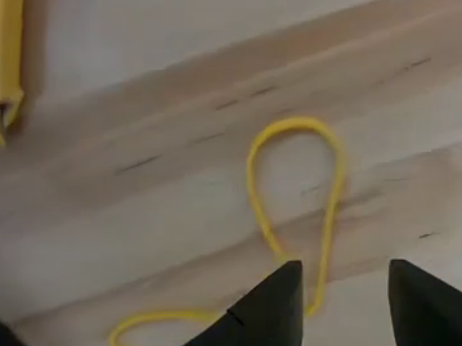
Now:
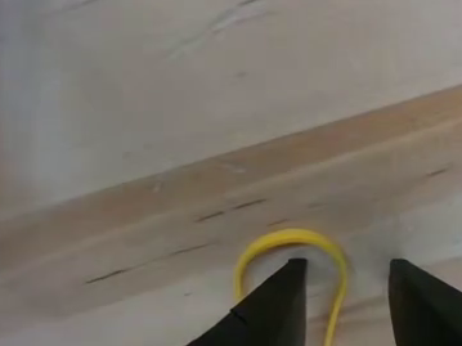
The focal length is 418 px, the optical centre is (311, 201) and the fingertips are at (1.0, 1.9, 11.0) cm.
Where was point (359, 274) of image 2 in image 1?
[354, 165]
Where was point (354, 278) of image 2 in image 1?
[350, 169]
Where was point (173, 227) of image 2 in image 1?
[194, 114]
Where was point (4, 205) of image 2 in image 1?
[57, 89]
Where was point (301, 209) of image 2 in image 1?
[306, 96]
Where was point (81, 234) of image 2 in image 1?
[117, 122]
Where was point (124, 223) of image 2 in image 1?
[154, 111]
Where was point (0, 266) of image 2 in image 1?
[45, 155]
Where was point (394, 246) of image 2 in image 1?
[384, 136]
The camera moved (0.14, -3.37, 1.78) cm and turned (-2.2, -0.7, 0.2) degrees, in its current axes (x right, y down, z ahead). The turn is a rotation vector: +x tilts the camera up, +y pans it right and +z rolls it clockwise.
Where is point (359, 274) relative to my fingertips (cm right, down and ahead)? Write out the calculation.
Same point in image 1: (354, 165)
Lens distortion: small
With the camera's turn undone = (354, 165) rotated by (2.2, 0.7, -0.2) degrees = (359, 149)
Parallax in y = 149 − 274 = -125 px
Pixels from centre = 149 − 201 = -52 px
Depth = (focal length × move down − pixels from centre × move ahead) / parallax = (418 × (-3.37) − (-52) × 1.78) / (-125) = (-1408.66 − (-92.56)) / (-125) = -1316.1 / (-125) = 10.5 cm
Right of the camera = (x − centre x) × depth / focal length = (359 − 311) × 10.5 / 418 = 1.2 cm
Down from the camera = (y − centre y) × depth / focal length = (274 − 201) × 10.5 / 418 = 1.8 cm
From the fingertips = (right, down, depth) − fingertips = (1.2, 1.8, 10.5) − (1.0, 1.9, 11.0) = (0.2, -0.1, -0.5) cm
Is that point where the fingertips would close? yes
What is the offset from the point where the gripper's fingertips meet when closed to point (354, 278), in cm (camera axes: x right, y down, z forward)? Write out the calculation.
Same point in image 1: (350, 169)
Lens distortion: small
With the camera's turn undone = (350, 169) rotated by (2.2, 0.7, -0.2) degrees = (355, 153)
Parallax in y = 153 − 278 = -125 px
Pixels from centre = 153 − 201 = -48 px
Depth = (focal length × move down − pixels from centre × move ahead) / parallax = (418 × (-3.37) − (-48) × 1.78) / (-125) = (-1408.66 − (-85.44)) / (-125) = -1323.22 / (-125) = 10.6 cm
Right of the camera = (x − centre x) × depth / focal length = (354 − 311) × 10.6 / 418 = 1.1 cm
Down from the camera = (y − centre y) × depth / focal length = (278 − 201) × 10.6 / 418 = 2.0 cm
From the fingertips = (right, down, depth) − fingertips = (1.1, 2.0, 10.6) − (1.0, 1.9, 11.0) = (0.1, 0.1, -0.4) cm
Is that point where the fingertips would close? yes
